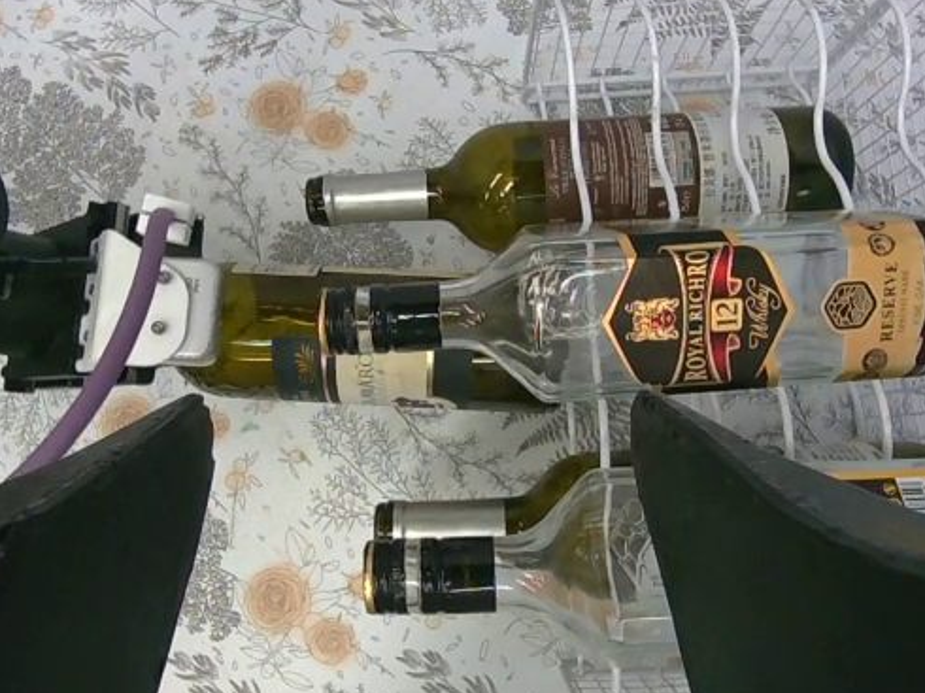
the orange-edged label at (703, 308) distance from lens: 275mm
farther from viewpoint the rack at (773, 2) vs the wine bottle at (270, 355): the rack
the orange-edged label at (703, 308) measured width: 68mm
